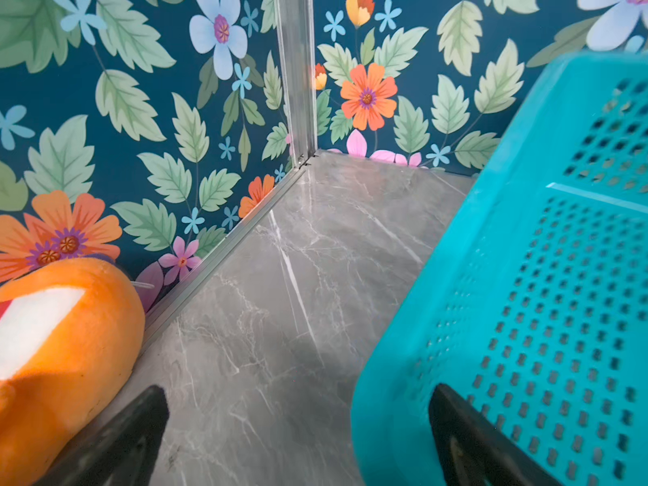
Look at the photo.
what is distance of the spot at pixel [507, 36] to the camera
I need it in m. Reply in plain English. The camera is separated from the spot at pixel [507, 36] by 0.323 m.
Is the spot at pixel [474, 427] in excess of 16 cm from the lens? no
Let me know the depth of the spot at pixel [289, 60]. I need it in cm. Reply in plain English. The spot at pixel [289, 60] lies at roughly 41.4 cm from the camera.
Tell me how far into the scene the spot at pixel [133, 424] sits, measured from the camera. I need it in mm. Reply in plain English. The spot at pixel [133, 424] sits 74 mm from the camera.
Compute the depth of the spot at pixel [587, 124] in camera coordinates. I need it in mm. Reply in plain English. The camera sees the spot at pixel [587, 124] at a depth of 266 mm.
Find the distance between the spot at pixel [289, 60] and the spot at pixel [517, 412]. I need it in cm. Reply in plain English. The actual distance between the spot at pixel [289, 60] and the spot at pixel [517, 412] is close to 46.5 cm.
